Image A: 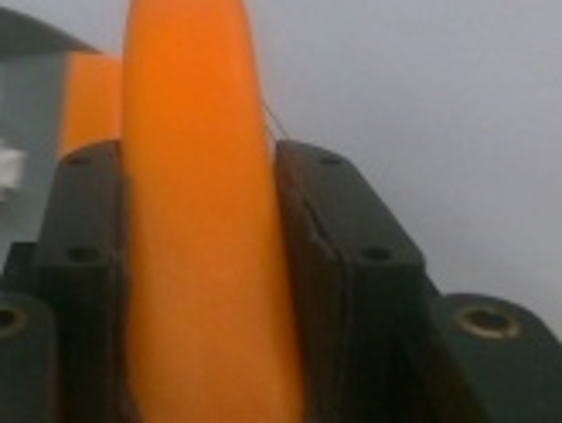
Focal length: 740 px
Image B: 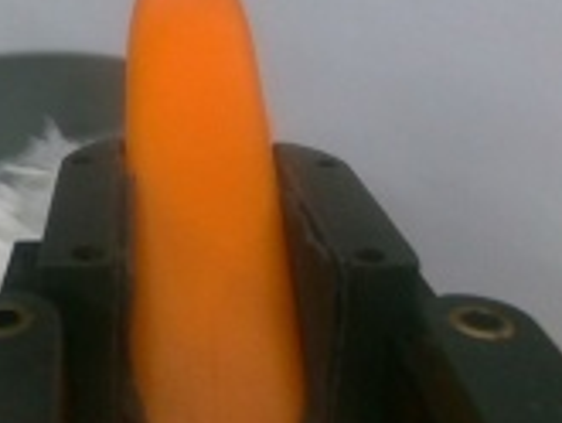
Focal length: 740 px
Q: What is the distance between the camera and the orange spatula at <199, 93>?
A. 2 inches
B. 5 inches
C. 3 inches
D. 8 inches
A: B
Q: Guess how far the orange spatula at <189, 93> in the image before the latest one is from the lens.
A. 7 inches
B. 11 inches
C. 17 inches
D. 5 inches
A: D
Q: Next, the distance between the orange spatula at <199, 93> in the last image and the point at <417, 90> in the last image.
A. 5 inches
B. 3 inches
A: A
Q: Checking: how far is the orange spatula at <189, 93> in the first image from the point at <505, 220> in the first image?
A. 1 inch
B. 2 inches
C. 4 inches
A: C
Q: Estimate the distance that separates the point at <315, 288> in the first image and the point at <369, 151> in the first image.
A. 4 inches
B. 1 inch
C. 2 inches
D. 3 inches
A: A
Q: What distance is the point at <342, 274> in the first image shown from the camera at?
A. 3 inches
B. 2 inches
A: A
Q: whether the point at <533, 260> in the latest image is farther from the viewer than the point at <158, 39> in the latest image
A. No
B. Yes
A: B
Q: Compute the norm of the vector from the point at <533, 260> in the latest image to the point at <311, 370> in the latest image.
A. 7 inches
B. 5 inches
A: B
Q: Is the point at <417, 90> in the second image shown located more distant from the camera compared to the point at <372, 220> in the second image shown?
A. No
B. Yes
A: B
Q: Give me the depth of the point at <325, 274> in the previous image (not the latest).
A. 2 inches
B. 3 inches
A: B
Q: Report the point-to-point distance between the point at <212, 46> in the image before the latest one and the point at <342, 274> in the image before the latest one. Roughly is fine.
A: 3 inches.
